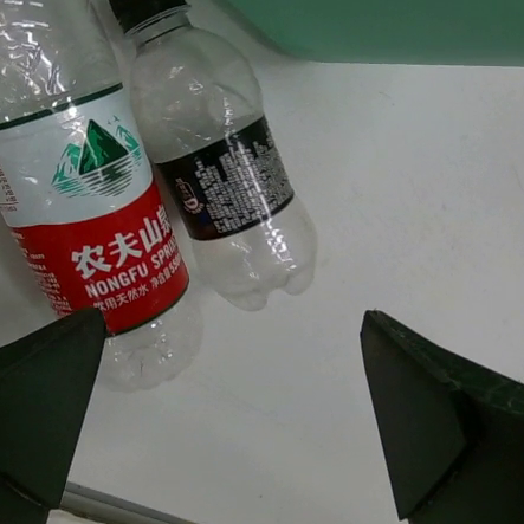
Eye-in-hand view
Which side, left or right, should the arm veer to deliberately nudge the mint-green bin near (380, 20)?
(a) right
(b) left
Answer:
a
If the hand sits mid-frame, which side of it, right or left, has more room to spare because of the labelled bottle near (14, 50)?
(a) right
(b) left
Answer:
a
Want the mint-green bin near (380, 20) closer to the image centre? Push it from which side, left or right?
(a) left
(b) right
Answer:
b
